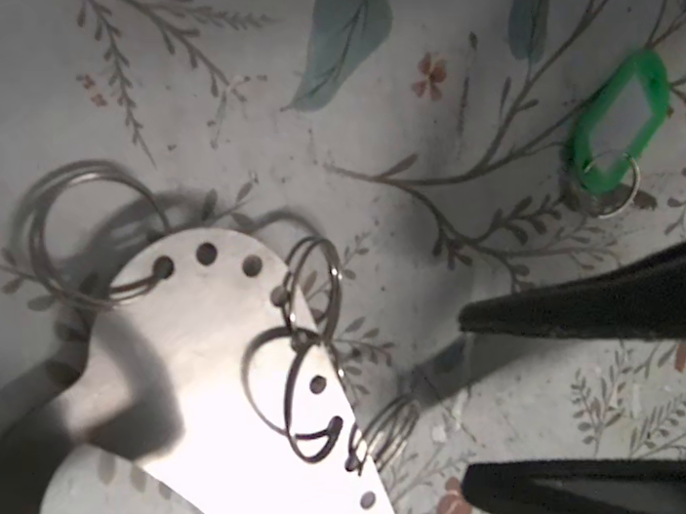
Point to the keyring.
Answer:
(621, 118)

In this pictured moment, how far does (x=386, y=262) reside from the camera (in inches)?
6.23

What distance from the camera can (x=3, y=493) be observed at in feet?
0.365

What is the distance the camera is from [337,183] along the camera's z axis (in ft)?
0.488

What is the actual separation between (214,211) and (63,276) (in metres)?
0.032

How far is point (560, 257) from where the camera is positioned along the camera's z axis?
0.193 meters

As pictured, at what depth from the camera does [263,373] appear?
0.455ft

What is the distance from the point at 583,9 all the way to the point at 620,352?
0.312 ft

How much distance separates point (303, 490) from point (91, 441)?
0.050m

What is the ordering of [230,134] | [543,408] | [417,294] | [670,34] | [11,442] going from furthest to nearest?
1. [670,34]
2. [543,408]
3. [417,294]
4. [230,134]
5. [11,442]

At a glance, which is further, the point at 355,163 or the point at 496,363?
the point at 496,363

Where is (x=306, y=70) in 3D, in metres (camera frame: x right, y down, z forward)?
(-0.008, -0.037, 0.142)

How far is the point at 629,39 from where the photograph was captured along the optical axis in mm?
203

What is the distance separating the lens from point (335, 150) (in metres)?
0.148

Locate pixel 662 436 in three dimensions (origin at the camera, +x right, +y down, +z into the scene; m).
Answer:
(0.104, 0.056, 0.228)

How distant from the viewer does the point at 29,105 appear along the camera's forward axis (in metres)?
0.111

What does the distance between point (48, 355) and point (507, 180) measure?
121 millimetres

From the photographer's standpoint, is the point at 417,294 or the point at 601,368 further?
the point at 601,368
